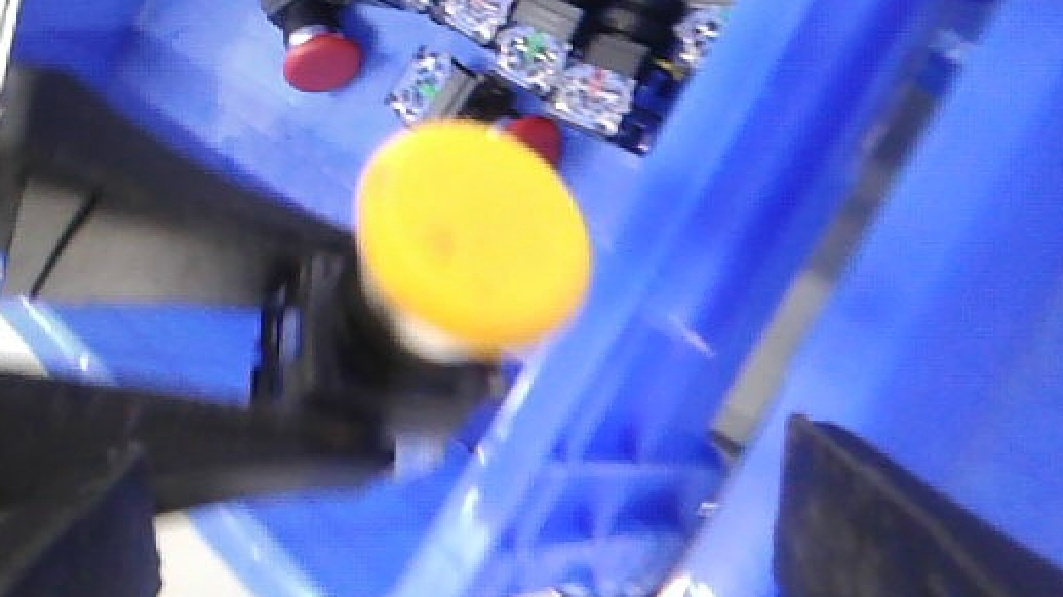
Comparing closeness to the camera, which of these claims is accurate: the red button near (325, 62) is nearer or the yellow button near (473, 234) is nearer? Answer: the yellow button is nearer
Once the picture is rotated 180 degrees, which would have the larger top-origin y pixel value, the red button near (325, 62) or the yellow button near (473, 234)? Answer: the red button
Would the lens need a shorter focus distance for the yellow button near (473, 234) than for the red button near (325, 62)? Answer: yes
